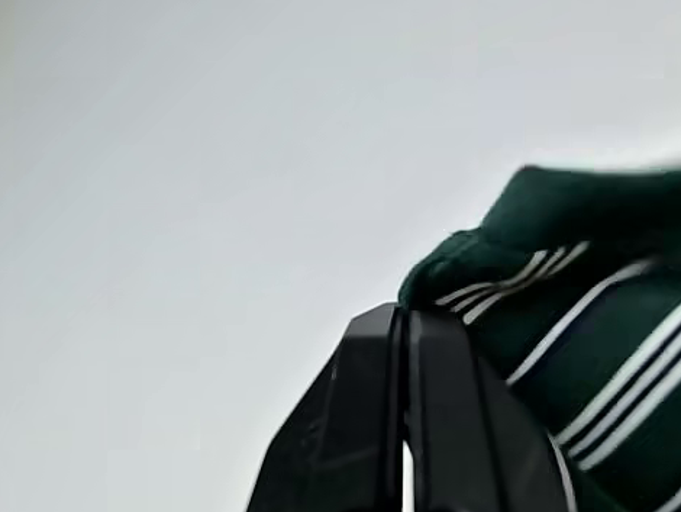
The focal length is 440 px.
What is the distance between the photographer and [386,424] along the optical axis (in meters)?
0.059

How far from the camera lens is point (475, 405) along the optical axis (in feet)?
0.193

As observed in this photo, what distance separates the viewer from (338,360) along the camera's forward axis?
71mm

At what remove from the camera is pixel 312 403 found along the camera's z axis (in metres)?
0.064

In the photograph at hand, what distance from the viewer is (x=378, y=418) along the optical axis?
0.060 metres

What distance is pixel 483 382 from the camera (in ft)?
0.204
